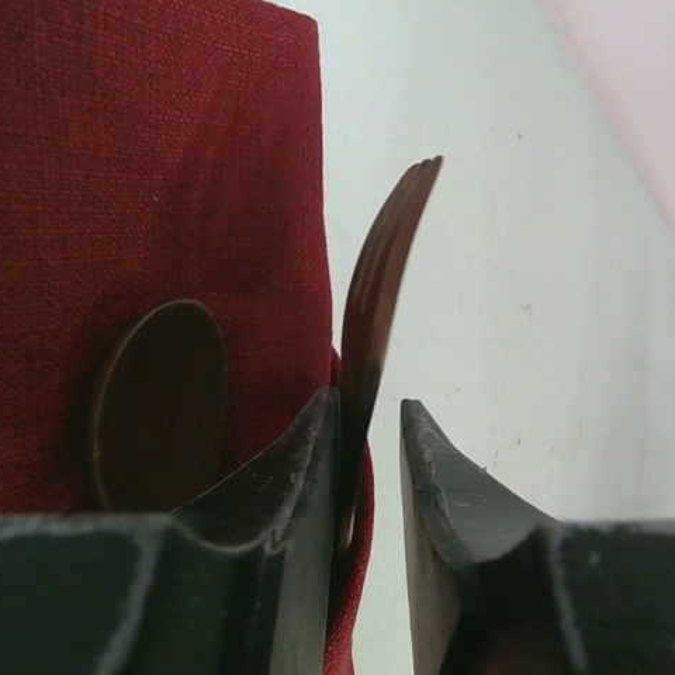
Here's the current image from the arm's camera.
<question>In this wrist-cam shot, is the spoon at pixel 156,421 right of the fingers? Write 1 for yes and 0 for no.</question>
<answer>0</answer>
